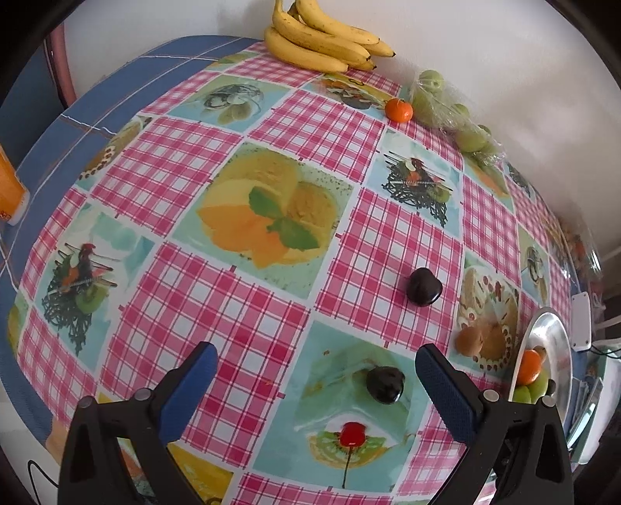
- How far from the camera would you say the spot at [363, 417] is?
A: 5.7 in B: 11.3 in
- A
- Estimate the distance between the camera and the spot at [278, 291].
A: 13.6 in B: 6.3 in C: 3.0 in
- B
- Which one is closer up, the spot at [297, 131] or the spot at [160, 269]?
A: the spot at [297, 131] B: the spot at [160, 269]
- B
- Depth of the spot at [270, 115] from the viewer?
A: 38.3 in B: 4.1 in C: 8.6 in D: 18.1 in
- C
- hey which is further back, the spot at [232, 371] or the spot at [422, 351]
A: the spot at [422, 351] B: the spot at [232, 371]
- B
